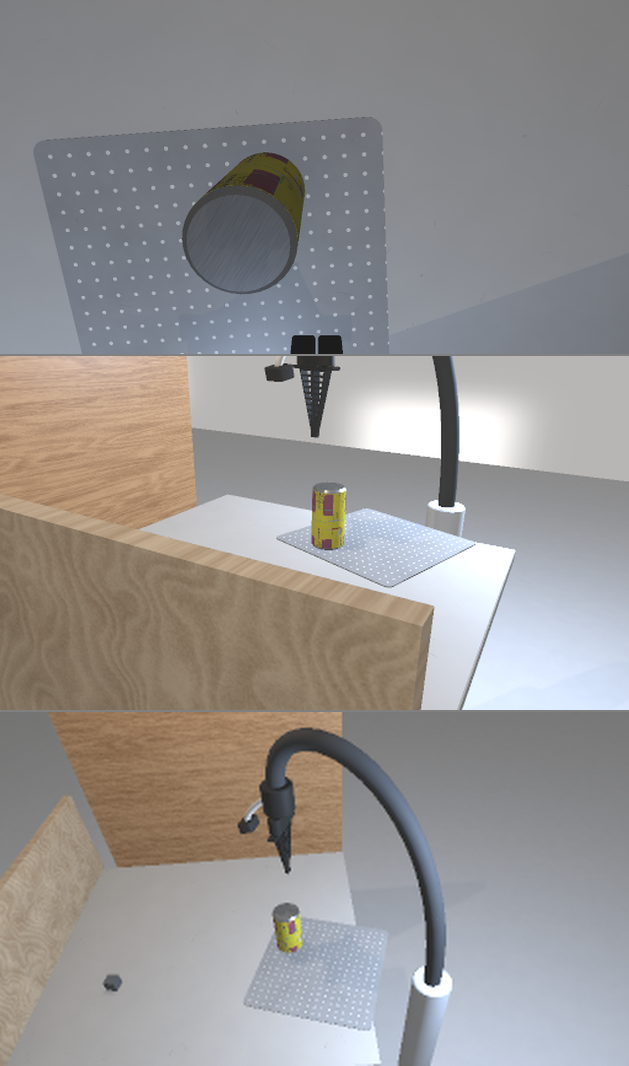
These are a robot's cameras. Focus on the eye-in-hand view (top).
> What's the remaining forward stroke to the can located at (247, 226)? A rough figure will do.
~3in.
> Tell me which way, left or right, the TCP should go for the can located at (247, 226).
Left.
